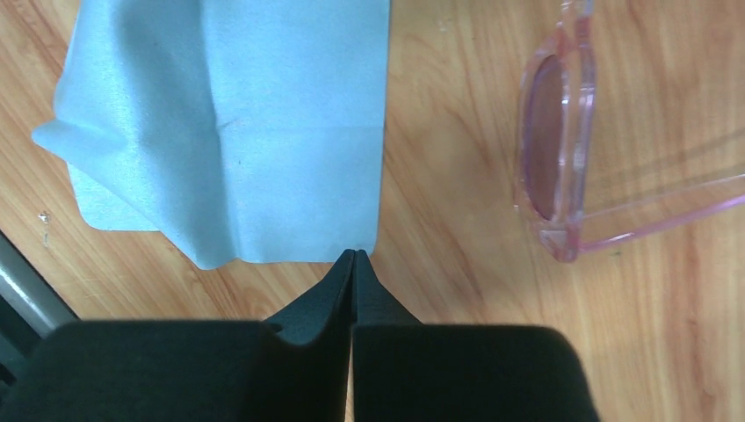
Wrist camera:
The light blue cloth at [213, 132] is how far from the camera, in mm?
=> 136 millimetres or so.
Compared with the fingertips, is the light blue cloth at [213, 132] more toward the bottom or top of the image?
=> The light blue cloth at [213, 132] is nearer the top of the image than the fingertips.
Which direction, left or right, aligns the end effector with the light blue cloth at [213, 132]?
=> Left.
